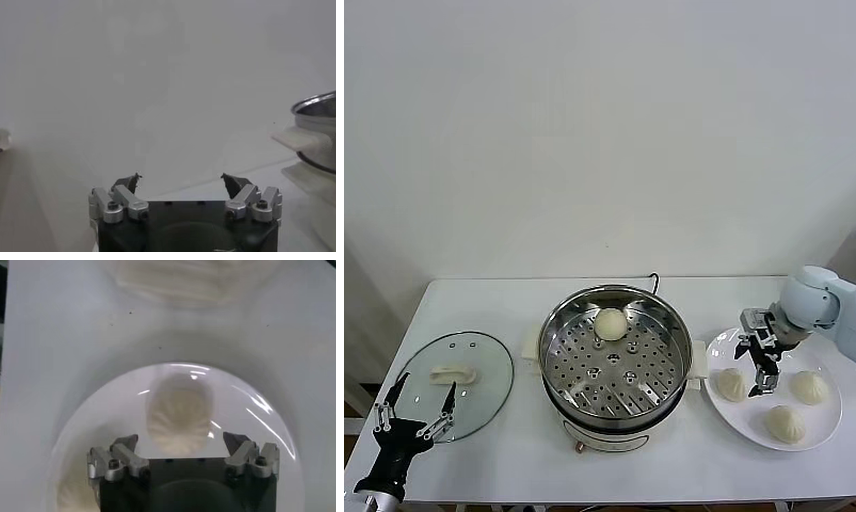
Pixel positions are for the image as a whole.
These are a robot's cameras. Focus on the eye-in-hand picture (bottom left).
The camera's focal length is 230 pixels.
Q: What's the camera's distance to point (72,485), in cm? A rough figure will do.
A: Approximately 28 centimeters
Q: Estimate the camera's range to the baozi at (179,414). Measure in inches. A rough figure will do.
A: Approximately 11 inches
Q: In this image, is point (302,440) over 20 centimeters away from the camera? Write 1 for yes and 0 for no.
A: 1
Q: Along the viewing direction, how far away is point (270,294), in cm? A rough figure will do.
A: Approximately 31 centimeters
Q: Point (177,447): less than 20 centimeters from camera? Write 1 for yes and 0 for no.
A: 0
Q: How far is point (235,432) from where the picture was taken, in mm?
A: Approximately 296 millimeters
